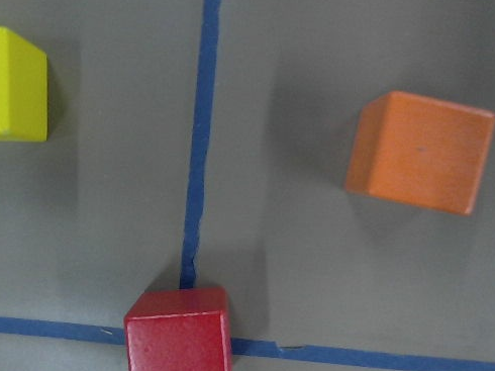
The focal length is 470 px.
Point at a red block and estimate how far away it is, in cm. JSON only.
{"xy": [178, 337], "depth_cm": 22.2}
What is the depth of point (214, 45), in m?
0.26
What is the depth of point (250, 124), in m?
0.26
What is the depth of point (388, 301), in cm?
26.9
